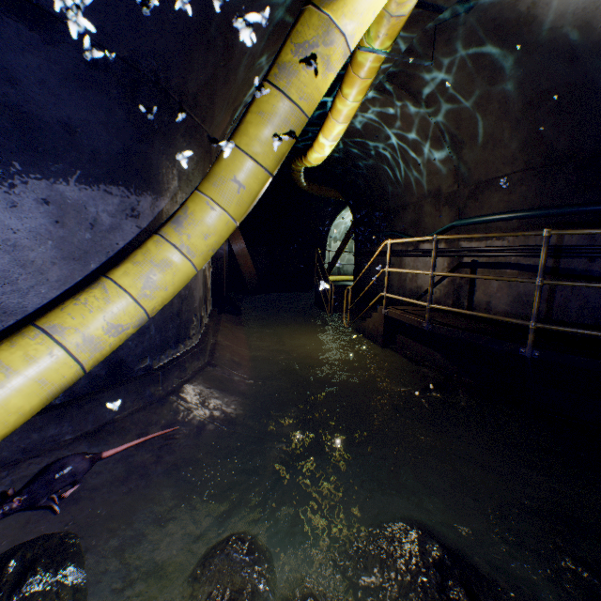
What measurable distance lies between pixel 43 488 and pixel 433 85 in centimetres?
635

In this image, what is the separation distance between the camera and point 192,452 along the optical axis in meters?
2.47

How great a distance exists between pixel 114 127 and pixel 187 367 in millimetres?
2331

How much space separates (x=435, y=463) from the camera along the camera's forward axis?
2797mm

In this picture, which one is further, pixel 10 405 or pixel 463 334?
pixel 463 334

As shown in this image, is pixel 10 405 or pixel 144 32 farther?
pixel 144 32

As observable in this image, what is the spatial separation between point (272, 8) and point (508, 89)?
3192 millimetres

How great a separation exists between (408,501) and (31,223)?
10.9ft

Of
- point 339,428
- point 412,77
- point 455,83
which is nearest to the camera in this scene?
point 339,428

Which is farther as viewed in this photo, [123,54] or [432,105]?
[432,105]

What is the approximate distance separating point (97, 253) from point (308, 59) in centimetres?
237

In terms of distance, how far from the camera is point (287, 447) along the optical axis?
8.95ft

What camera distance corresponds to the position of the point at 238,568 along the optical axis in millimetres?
1503

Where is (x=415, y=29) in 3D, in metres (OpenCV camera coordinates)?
(1.44, -3.40, 3.77)

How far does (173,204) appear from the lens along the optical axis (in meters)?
3.02

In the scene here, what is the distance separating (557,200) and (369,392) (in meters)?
3.65

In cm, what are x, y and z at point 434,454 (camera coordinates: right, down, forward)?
(130, 150, 292)

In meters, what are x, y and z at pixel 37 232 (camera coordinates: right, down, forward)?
(-1.71, -0.44, 1.95)

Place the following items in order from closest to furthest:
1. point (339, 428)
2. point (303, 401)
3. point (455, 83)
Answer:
1. point (339, 428)
2. point (303, 401)
3. point (455, 83)

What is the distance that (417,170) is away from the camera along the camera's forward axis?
6387mm

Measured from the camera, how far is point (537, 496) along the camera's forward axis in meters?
2.32

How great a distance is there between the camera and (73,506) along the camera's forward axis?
183cm

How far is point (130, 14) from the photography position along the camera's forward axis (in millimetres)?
2154
